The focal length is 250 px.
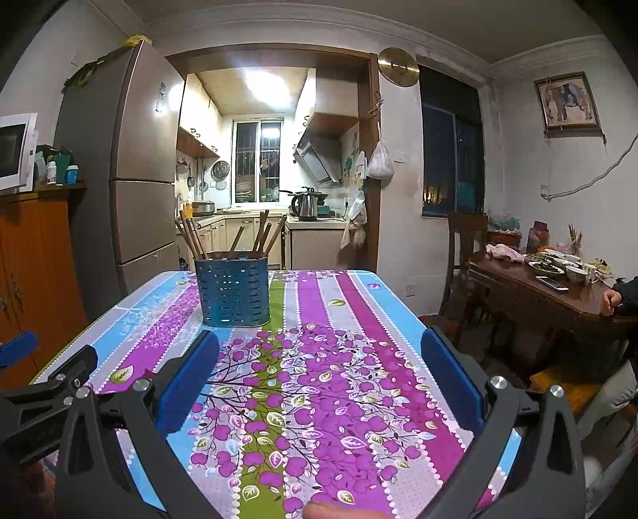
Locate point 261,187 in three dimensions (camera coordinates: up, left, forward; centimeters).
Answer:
(120.6, 93.2, 365.2)

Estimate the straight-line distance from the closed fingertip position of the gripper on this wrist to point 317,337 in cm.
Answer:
33.9

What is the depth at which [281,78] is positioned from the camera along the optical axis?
2098 millimetres

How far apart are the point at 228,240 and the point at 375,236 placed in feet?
7.29

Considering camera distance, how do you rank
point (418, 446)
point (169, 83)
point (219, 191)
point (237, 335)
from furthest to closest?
point (219, 191) → point (169, 83) → point (237, 335) → point (418, 446)

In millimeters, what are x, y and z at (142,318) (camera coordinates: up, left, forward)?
(-129, 423, 457)

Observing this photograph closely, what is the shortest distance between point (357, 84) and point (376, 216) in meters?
1.17

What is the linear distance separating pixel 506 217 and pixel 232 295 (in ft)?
7.27

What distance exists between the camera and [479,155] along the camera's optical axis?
1.82 metres

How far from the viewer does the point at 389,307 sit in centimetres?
58.1

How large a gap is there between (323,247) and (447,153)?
1.33 m

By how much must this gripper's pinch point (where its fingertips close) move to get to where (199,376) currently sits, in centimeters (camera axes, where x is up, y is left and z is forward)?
(-1.2, 5.3, -4.1)

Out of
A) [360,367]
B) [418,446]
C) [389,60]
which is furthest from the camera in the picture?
[389,60]

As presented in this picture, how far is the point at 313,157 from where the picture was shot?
8.502 feet

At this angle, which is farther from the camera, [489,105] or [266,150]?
[266,150]

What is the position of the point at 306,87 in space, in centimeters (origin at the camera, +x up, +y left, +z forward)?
(183.6, 15.1, 206.7)

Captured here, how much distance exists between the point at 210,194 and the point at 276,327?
3465mm

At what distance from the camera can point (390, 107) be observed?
1.45m

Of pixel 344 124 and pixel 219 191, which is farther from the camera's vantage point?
pixel 219 191

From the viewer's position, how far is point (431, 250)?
1797mm

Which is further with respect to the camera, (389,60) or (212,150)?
(212,150)

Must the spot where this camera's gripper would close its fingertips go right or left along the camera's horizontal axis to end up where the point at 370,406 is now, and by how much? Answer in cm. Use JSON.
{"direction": "right", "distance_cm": 6.5}

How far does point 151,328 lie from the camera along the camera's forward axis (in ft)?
1.40

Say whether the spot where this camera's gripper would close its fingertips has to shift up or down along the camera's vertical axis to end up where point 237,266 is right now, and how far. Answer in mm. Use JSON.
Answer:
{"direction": "up", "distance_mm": 32}

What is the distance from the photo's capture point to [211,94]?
2258 mm

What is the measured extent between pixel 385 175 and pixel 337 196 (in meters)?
1.07

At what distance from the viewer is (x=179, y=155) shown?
246.6 cm
